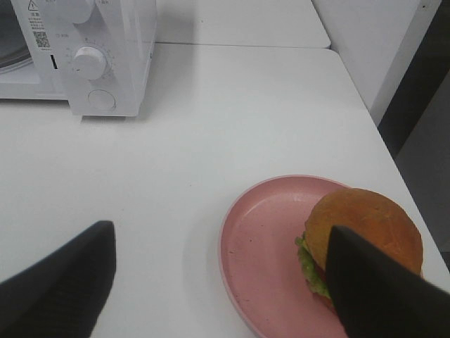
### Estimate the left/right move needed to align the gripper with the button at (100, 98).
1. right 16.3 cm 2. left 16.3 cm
2

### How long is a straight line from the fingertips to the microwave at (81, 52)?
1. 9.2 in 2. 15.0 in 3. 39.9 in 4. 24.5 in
2

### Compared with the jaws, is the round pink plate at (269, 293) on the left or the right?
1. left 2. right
2

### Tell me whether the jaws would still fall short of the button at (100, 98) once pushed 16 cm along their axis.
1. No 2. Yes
2

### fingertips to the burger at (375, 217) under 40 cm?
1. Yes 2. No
1

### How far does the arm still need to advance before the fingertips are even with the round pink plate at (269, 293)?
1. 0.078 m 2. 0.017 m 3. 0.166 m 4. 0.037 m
3

